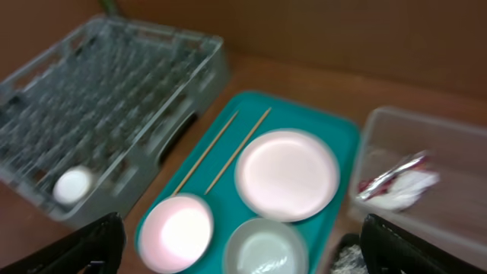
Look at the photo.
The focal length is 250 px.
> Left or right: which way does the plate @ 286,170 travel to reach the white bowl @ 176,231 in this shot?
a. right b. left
b
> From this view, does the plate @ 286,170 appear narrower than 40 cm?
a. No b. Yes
b
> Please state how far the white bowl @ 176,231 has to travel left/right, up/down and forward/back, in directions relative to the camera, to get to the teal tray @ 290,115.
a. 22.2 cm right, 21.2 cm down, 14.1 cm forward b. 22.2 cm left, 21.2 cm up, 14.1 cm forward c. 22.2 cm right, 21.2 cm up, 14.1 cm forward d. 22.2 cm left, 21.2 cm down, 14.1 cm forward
c
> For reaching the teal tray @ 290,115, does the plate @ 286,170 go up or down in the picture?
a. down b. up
b
